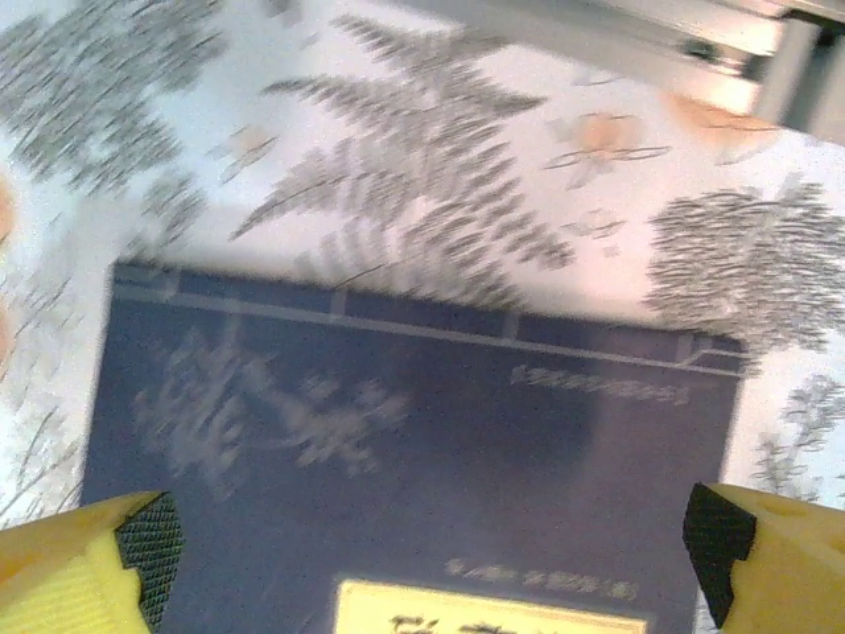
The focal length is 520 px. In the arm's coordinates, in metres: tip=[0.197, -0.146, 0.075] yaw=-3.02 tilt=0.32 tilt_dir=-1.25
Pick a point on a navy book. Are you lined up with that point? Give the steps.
Navy book: at (396, 449)
Where the gripper would land: (442, 416)
Offset right in the picture ≈ -0.013 m
Offset up in the picture ≈ -0.009 m
Picture right, in the arm's axes = (cos(yaw), sin(yaw)) = (cos(-3.02), sin(-3.02)) = (-0.993, -0.121)
Picture up, in the arm's axes = (-sin(yaw), cos(yaw)) = (0.121, -0.993)
Move = offset right * picture right + offset up * picture up = -0.013 * (-0.993, -0.121) + (-0.009) * (0.121, -0.993) = (0.012, 0.011) m
New position = tip + move = (0.197, -0.146) + (0.012, 0.011) = (0.209, -0.135) m
Length of the move = sqrt(0.012^2 + 0.011^2) = 0.016 m
Lined up (within 0.02 m)? 0.016 < 0.02, so yes
